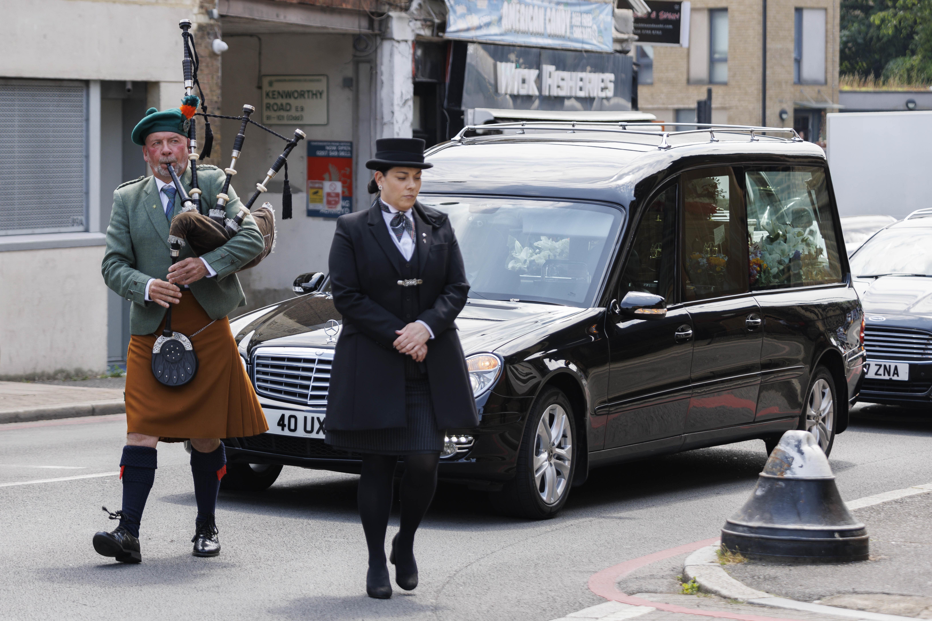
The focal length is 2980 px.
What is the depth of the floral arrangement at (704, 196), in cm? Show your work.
Edges: (707, 177), (707, 220)
True size ~ 25.9 cm
Size in pixels = 220 - 177 = 43 px
Depth = focal length * true size / size in pixels = 2980 * 25.9 / 43 = 1794.9 cm
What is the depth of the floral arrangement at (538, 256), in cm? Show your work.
Edges: (507, 258), (569, 249)
True size ~ 35.1 cm
Size in pixels = sqrt((569 - 507)**2 + (258 - 249)**2) = 63 px
Depth = focal length * true size / size in pixels = 2980 * 35.1 / 63 = 1660.3 cm
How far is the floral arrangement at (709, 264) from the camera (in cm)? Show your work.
Edges: (687, 263), (726, 265)
True size ~ 23.4 cm
Size in pixels = sqrt((726 - 687)**2 + (265 - 263)**2) = 39 px
Depth = focal length * true size / size in pixels = 2980 * 23.4 / 39 = 1788.0 cm
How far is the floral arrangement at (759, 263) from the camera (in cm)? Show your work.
Edges: (759, 245), (759, 286)
True size ~ 26.0 cm
Size in pixels = 286 - 245 = 41 px
Depth = focal length * true size / size in pixels = 2980 * 26.0 / 41 = 1889.8 cm
